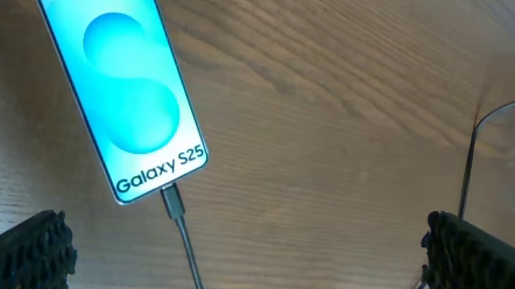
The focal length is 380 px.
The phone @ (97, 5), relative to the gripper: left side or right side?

left

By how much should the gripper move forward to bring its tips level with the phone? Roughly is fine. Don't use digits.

one hundred sixty-six millimetres

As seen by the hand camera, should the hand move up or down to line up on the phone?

up

